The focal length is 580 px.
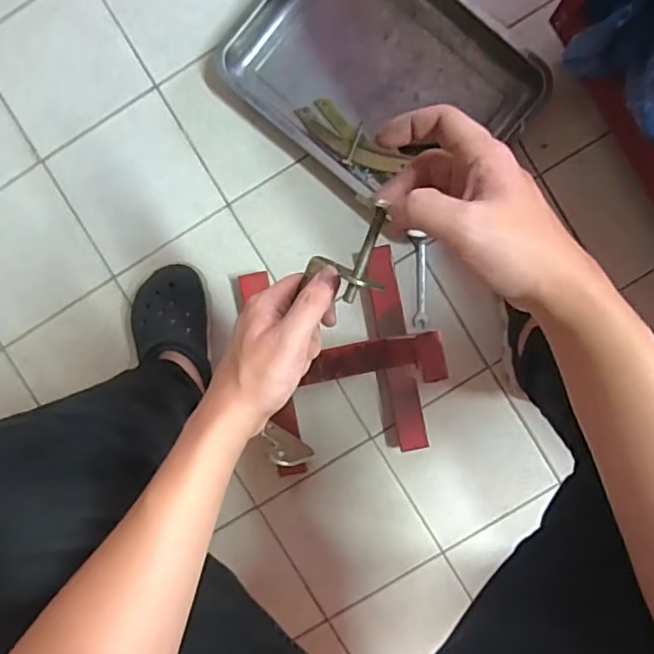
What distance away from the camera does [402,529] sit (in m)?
0.835

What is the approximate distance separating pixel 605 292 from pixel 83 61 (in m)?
0.800

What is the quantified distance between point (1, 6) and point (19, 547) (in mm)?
793

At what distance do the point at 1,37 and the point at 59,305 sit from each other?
1.224ft

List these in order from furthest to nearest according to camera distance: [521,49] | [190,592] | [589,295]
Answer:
[521,49]
[190,592]
[589,295]

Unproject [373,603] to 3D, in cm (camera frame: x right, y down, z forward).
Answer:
(7.0, 41.8, 84.2)

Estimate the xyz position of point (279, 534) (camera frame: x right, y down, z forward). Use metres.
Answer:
(-0.070, 0.309, 0.837)

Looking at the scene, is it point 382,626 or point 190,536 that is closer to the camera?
point 190,536

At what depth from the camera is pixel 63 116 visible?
834 mm

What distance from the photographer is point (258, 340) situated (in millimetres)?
361

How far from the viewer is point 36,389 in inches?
33.40

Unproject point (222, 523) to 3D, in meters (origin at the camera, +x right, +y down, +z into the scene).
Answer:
(-0.155, 0.294, 0.838)

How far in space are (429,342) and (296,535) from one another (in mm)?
496

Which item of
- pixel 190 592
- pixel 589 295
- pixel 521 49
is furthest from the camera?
pixel 521 49

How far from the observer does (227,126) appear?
828 millimetres

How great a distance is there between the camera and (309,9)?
822 mm

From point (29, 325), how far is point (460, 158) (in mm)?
738

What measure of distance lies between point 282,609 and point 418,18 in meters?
0.862

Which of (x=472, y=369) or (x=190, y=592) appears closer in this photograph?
(x=190, y=592)

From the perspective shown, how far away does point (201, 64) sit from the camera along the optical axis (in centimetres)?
82.1

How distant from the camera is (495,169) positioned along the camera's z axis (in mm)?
306

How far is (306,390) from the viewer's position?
841mm

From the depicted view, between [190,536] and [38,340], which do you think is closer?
[190,536]
